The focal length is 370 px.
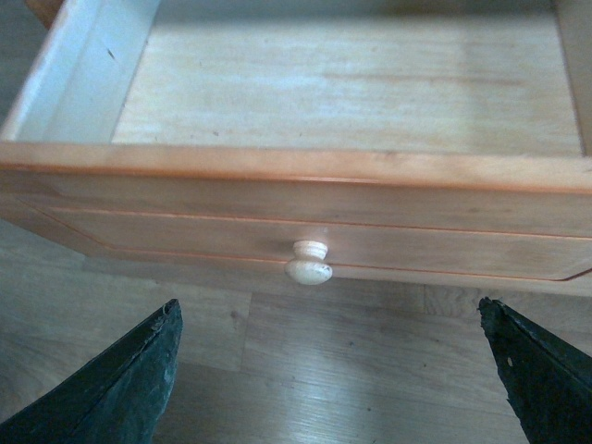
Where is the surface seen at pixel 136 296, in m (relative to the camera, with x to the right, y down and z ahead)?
(-0.243, 0.106, 0.557)

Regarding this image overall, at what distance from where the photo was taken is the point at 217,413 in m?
0.480

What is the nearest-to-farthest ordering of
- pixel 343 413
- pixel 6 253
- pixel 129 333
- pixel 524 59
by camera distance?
pixel 129 333 < pixel 524 59 < pixel 343 413 < pixel 6 253

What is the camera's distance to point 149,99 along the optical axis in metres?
0.297

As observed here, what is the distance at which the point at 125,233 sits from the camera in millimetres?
219

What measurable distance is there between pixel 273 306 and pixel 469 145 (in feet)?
1.170

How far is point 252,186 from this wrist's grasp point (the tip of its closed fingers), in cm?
6.2

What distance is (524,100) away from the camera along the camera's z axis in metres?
0.254

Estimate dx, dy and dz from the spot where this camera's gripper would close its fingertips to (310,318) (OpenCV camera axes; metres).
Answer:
(0.011, 0.105, 0.409)

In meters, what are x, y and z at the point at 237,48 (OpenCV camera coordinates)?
(-0.049, -0.149, 0.306)

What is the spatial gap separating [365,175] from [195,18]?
11.12 inches

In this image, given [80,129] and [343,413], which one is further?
[343,413]

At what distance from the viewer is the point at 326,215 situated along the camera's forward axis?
0.159 metres

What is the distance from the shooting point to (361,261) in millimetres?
216

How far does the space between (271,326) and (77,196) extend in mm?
379

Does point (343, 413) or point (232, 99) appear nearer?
point (232, 99)

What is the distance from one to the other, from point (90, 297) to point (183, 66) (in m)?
0.422

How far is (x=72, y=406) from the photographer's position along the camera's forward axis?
0.202 ft

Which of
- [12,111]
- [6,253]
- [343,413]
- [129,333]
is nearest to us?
[129,333]

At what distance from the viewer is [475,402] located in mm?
445

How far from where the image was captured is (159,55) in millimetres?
314

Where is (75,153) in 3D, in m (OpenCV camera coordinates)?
(-0.090, -0.030, 0.148)

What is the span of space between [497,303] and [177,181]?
11.8 cm

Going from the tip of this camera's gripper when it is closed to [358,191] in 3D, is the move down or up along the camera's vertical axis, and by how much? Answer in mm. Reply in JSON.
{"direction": "up", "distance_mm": 36}

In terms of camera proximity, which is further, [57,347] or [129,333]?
[57,347]

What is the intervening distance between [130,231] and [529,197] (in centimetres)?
19.8

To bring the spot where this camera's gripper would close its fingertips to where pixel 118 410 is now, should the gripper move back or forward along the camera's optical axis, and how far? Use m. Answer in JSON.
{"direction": "back", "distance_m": 0.031}
